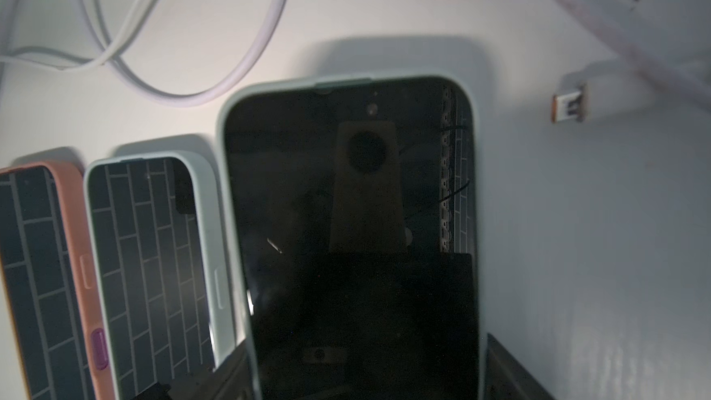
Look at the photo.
**Question:** Estimate depth: the phone at pixel [55, 301]. Tell me briefly.
**Answer:** 14.9 centimeters.

**Question:** Whether the phone at pixel [55, 301] is to the gripper's right. Yes or no?
**Answer:** no

